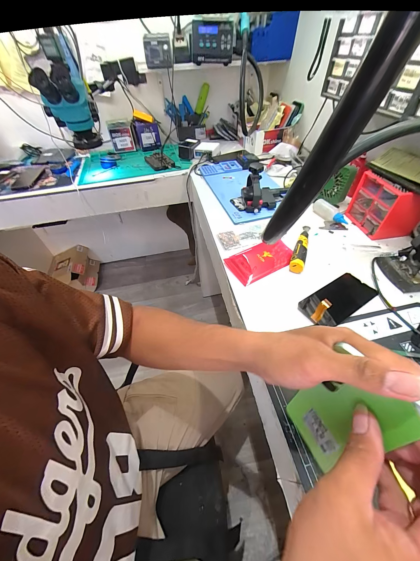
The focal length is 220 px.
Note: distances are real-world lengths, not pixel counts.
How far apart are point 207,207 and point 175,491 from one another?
853mm

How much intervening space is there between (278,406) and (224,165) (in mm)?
801

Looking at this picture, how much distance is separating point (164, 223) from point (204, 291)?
0.516 meters

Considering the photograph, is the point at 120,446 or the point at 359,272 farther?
the point at 359,272

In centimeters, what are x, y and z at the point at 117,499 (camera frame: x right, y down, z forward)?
(-11.0, 26.3, 26.1)

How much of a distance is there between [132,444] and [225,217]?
2.462ft

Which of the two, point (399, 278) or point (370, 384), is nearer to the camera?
point (370, 384)

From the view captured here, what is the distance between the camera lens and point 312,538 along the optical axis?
0.431 feet

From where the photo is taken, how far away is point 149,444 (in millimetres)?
431

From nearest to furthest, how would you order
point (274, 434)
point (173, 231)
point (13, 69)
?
point (274, 434)
point (13, 69)
point (173, 231)

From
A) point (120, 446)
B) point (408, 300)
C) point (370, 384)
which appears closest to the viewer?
point (370, 384)

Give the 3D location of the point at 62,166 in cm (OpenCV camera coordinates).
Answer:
(-56.3, -43.6, 83.3)

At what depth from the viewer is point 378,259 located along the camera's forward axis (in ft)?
1.554

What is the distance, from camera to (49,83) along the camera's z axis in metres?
0.523

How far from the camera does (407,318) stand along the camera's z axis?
38.6 centimetres

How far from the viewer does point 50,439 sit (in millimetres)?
185

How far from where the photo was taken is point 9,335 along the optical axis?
0.186 meters

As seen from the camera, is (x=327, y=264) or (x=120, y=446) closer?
(x=120, y=446)

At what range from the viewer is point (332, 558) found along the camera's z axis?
121 millimetres

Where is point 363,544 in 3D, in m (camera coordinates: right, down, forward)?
(0.084, 0.145, 0.120)

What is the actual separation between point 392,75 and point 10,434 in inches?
11.87

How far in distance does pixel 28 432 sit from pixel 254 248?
481 mm

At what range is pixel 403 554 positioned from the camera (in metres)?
0.114
